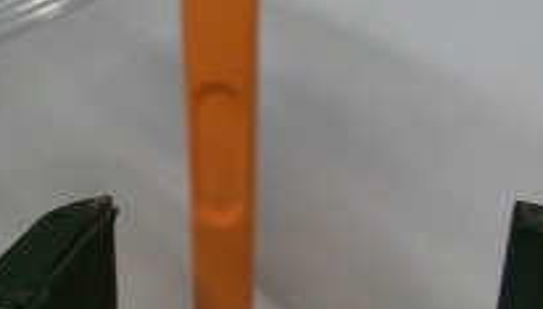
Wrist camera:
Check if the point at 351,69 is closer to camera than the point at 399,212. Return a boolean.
False
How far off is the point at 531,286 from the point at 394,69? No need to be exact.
180 millimetres
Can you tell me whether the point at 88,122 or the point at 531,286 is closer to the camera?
The point at 531,286
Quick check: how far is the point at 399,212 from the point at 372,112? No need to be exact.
53 millimetres
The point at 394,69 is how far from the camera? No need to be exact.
259 millimetres
